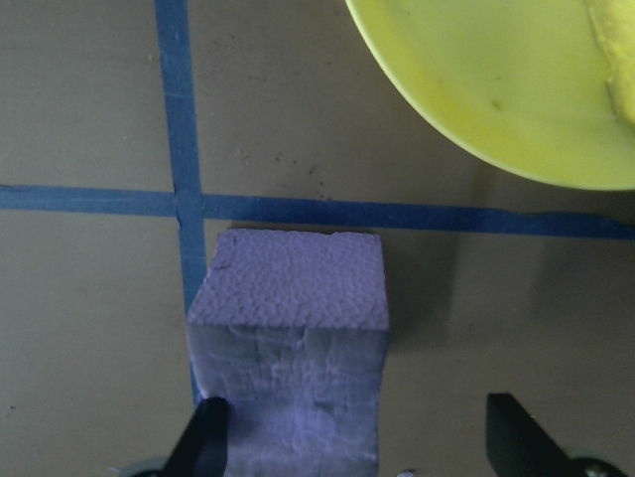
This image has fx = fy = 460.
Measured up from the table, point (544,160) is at 2 cm.
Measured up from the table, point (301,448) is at 6 cm.
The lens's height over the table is 16 cm.
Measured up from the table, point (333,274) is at 3 cm.
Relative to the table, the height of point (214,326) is 6 cm.
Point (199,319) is 6 cm above the table.
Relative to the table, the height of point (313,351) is 6 cm.
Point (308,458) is 6 cm above the table.
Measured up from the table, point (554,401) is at 0 cm.
